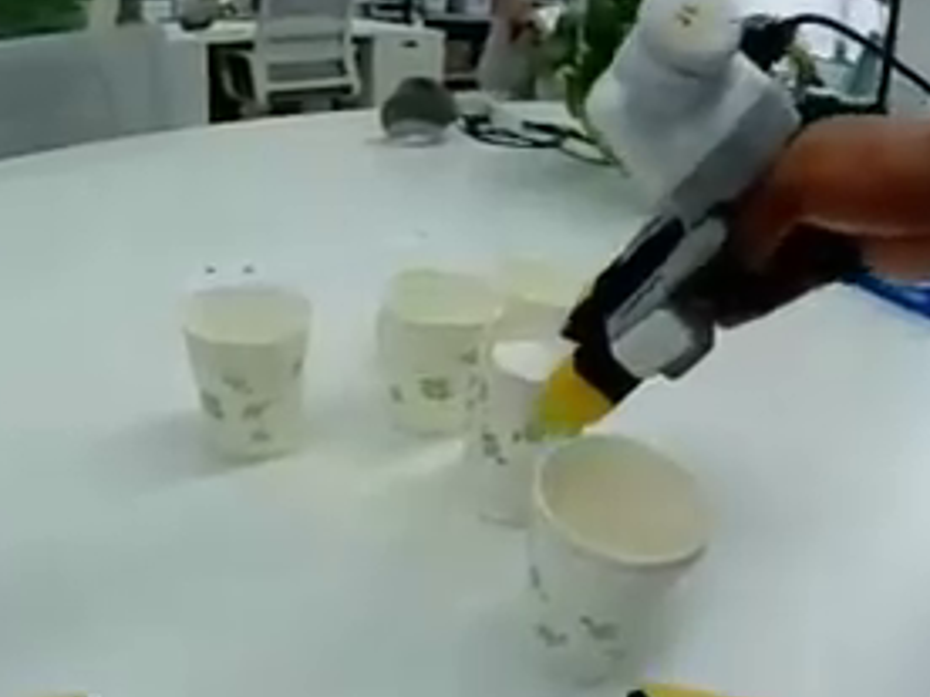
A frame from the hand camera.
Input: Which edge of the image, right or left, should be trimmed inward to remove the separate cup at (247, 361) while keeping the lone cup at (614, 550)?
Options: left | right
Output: left
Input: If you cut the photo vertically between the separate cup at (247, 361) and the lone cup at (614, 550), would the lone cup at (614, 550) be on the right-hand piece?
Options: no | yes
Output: yes
